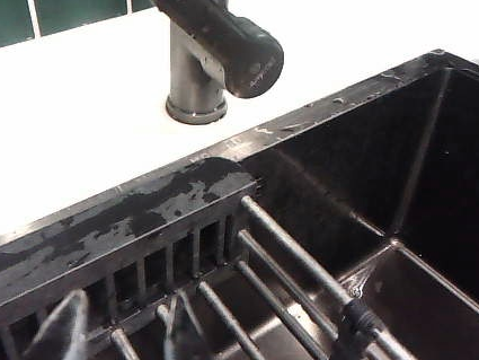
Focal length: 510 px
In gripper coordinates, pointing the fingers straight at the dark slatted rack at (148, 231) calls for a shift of 1 centimetre left and 12 centimetres down.
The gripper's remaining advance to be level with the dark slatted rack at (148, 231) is 16 centimetres.
